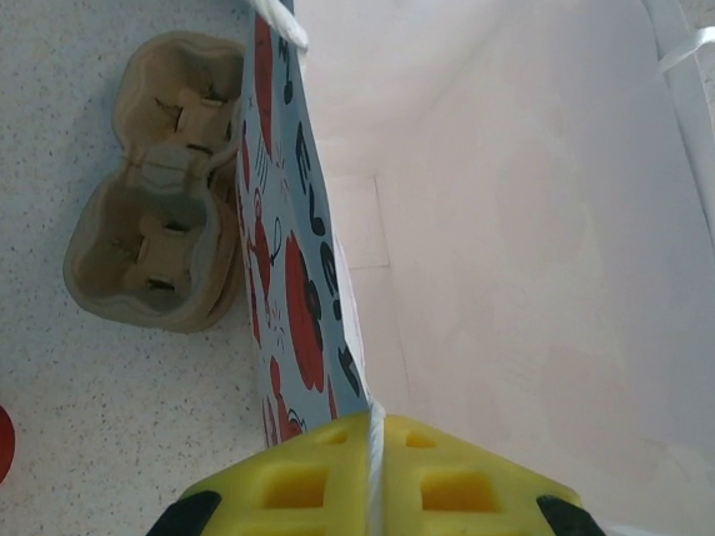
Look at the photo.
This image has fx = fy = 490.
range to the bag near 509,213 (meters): 0.210
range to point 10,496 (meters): 0.404
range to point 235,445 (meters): 0.400
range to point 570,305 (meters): 0.181
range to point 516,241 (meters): 0.208
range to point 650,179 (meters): 0.145
